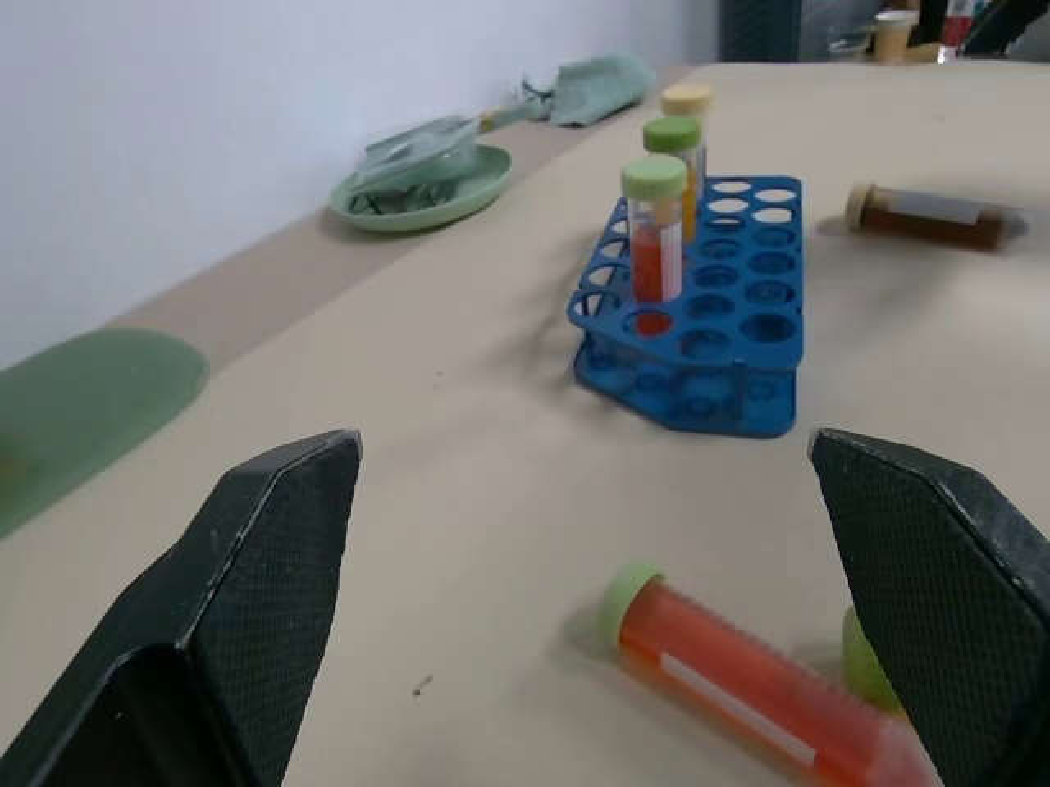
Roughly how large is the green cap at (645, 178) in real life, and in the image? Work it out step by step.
True size ≈ 3.3 cm
Edge pixels: (622, 178), (686, 178)
Size in pixels = 686 − 622 = 64 px
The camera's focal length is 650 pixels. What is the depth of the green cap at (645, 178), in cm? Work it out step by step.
Depth = focal length × true size ÷ size in pixels = 650 × 3.3 ÷ 64 = 33.5 cm
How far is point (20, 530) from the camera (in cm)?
37.1
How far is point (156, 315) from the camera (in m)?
0.57
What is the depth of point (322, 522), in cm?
8.5
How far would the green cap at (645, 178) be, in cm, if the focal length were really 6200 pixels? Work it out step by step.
Depth = focal length × true size ÷ size in pixels = 6200 × 3.3 ÷ 64 = 319.7 cm
